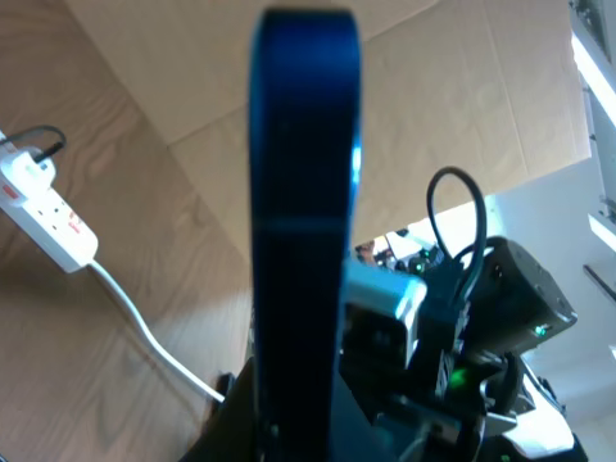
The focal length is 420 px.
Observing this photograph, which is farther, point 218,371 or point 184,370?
point 218,371

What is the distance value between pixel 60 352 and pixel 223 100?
55.8cm

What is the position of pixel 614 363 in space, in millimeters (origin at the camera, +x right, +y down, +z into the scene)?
(3442, 1497, 4779)

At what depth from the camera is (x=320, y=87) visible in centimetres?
4.4

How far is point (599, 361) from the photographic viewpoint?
15.740 ft

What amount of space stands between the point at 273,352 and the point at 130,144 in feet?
2.580

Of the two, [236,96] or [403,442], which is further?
[236,96]

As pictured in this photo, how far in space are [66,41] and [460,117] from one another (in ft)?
2.384

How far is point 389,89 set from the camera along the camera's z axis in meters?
0.795

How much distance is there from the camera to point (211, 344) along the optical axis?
743mm

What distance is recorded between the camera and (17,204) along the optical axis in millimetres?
439

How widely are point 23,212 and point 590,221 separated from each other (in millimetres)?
4823

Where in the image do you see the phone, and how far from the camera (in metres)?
(306, 193), 0.048 metres

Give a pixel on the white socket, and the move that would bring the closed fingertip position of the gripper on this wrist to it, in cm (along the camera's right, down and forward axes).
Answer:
(27, 193), offset (-29.5, -7.4, 33.5)

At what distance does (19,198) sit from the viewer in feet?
1.411

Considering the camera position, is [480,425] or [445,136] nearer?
[480,425]

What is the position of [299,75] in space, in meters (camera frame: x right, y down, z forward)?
(-0.001, -0.016, 0.043)

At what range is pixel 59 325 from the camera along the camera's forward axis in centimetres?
46.5

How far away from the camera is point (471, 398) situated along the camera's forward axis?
10.41 inches
